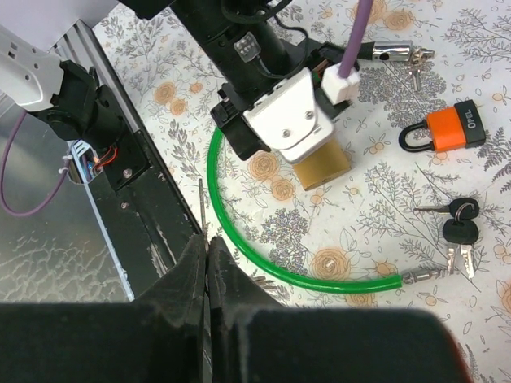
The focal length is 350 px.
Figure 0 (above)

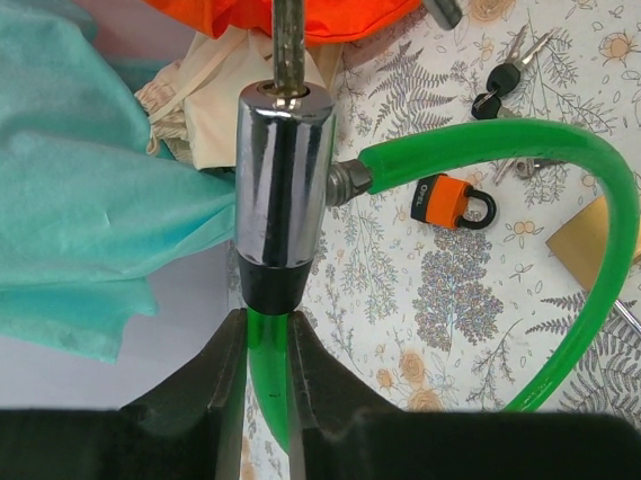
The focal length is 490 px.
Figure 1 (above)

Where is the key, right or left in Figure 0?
Right
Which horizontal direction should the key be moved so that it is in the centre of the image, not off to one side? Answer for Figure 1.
Left
